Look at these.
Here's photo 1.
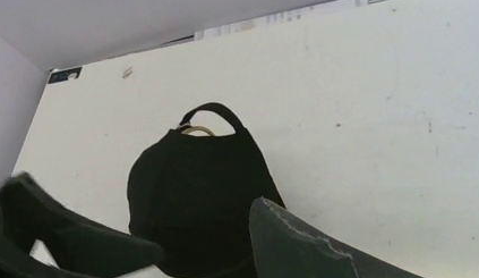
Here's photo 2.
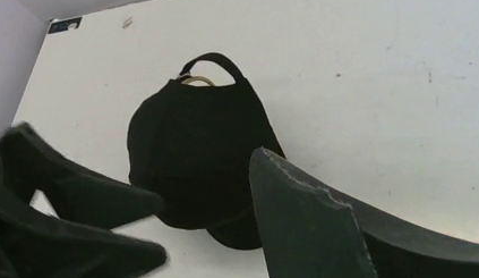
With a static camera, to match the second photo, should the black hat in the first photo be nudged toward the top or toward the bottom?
toward the top
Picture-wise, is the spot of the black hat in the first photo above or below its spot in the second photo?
below
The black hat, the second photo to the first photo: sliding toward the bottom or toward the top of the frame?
toward the bottom
